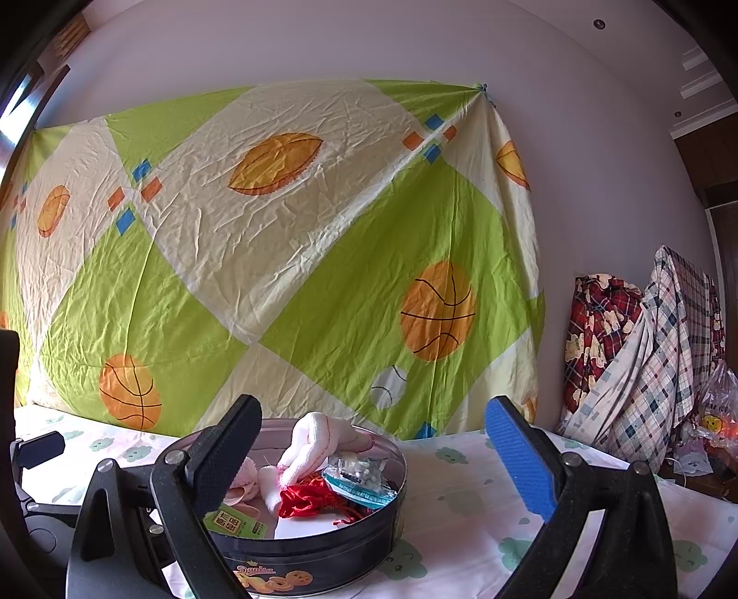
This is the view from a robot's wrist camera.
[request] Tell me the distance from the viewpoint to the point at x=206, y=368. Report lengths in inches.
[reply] 15.0 in.
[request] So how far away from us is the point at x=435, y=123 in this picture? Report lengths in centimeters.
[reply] 46.2 cm.
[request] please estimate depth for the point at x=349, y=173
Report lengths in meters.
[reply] 0.421 m.
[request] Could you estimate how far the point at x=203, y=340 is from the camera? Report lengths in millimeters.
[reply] 373 mm.
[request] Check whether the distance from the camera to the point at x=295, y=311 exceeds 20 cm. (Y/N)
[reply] Y.
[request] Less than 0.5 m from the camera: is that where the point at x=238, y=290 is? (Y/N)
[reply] Y.
